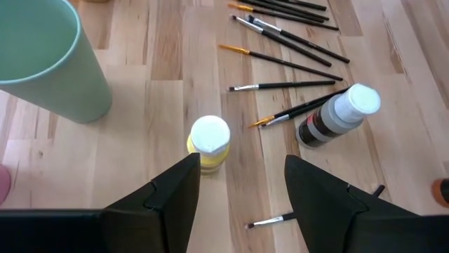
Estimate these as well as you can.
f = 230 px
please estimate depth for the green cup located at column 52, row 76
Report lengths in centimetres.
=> 15.7 centimetres, roughly.
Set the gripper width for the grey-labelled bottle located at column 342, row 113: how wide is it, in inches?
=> I'd put it at 1.3 inches.
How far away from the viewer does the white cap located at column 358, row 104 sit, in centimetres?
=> The depth is 17.9 centimetres.
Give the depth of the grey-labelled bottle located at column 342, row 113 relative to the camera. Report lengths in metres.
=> The grey-labelled bottle located at column 342, row 113 sits about 0.193 metres away.
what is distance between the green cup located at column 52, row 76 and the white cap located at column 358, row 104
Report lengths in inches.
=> approx 9.0 inches
